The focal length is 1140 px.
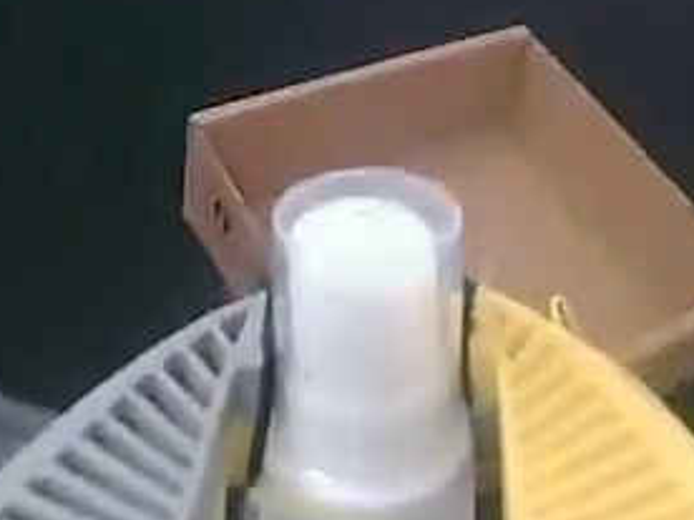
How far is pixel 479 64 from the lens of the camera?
492mm

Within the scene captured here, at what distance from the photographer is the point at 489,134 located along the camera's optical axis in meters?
0.51

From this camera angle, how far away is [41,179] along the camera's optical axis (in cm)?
46.4

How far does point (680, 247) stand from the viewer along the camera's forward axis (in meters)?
0.45

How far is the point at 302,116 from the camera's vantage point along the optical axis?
46.7 centimetres

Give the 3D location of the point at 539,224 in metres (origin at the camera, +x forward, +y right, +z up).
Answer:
(0.487, 0.082, 0.015)

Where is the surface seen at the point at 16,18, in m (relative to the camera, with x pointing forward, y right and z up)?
(0.520, -0.150, 0.110)

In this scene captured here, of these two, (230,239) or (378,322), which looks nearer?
(378,322)

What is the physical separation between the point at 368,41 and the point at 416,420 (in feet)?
1.45

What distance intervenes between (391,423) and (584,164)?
379 mm

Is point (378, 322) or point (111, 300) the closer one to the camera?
point (378, 322)

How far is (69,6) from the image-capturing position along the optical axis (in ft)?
1.74

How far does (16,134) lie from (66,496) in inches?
15.93

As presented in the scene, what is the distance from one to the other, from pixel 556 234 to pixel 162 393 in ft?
1.28

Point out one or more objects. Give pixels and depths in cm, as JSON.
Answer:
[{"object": "box", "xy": [355, 94], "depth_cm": 47.3}]

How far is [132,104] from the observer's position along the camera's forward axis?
499 millimetres

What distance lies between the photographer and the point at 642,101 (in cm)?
54.8
